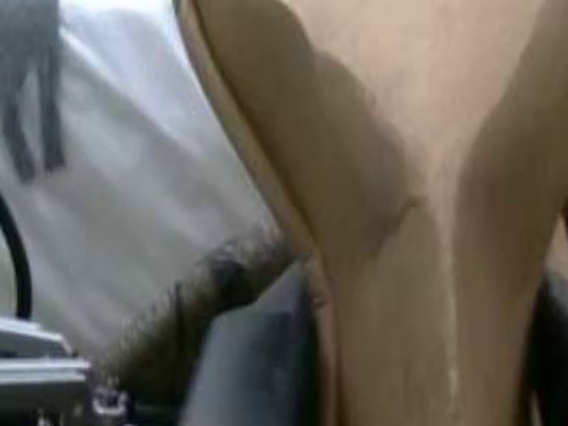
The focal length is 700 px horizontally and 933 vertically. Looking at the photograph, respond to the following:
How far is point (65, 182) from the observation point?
65.6cm

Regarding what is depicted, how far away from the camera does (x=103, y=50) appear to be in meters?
0.664

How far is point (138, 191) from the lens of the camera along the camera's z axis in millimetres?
671

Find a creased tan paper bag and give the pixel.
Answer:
[420,168]

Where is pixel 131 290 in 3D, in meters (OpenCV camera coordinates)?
(-0.143, 0.057, 0.682)

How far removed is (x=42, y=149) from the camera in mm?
650

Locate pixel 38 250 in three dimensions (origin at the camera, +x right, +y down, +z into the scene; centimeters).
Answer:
(-22.0, 2.7, 66.1)

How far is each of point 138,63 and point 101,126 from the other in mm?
56

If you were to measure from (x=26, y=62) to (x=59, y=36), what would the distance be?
0.033 meters

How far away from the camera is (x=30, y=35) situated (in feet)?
2.137

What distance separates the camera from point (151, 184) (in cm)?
67.4

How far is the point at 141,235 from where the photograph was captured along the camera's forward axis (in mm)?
676

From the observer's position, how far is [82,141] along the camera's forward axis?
657 millimetres
